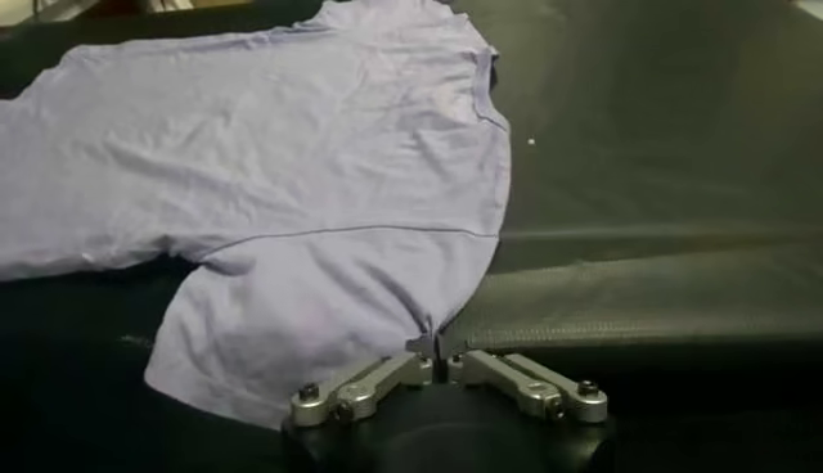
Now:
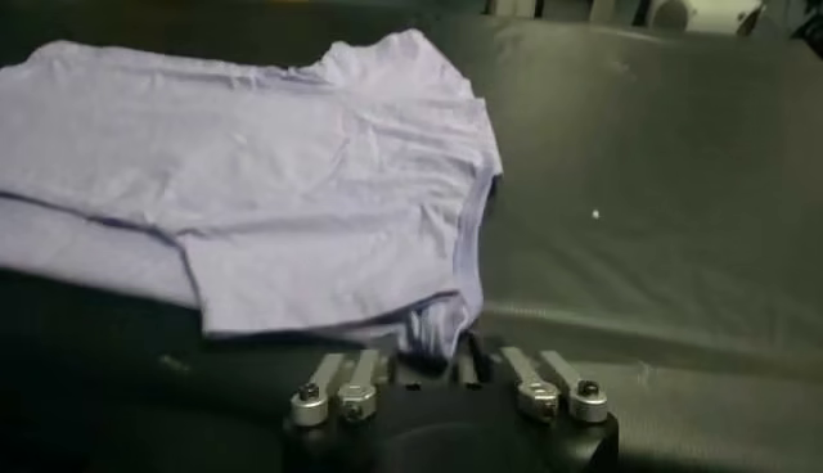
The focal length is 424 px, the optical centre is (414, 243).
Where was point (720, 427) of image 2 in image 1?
[660, 301]
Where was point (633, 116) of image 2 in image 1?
[562, 53]
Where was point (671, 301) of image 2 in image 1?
[609, 204]
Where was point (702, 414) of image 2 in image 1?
[643, 293]
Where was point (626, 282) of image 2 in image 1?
[565, 195]
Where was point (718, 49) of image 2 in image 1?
out of view
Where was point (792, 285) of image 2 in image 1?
[720, 171]
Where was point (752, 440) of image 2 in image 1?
[690, 306]
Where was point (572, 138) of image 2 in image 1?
[506, 81]
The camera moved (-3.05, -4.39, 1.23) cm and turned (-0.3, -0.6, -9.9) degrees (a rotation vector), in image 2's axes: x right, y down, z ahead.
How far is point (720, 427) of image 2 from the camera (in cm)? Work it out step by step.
Same point in image 1: (660, 301)
Lens distortion: small
Without the rotation = (660, 301) rotated by (0.3, 0.6, 9.9) degrees = (652, 341)
Shift in y = 341 - 427 = -86 px
Pixels from centre = 341 - 243 = 98 px
Depth = (focal length * move down - pixels from centre * move ahead) / shift = (424 * (-4.39) - 98 * 1.23) / (-86) = (-1861.36 - 120.54) / (-86) = -1981.9 / (-86) = 23.0 cm
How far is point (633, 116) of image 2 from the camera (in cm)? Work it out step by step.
Same point in image 1: (562, 53)
Lens distortion: small
Without the rotation = (562, 53) rotated by (0.3, 0.6, 9.9) degrees = (598, 78)
Shift in y = 78 - 116 = -38 px
Pixels from centre = 78 - 243 = -165 px
Depth = (focal length * move down - pixels from centre * move ahead) / shift = (424 * (-4.39) - (-165) * 1.23) / (-38) = (-1861.36 - (-202.95)) / (-38) = -1658.41 / (-38) = 43.6 cm
